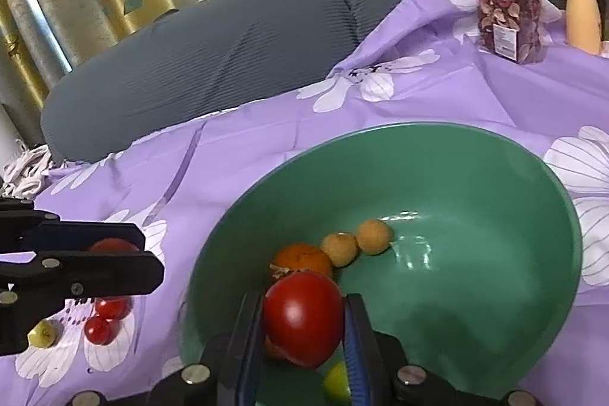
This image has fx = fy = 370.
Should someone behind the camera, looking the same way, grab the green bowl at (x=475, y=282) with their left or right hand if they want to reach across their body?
left
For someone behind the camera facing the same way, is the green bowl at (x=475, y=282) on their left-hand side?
no
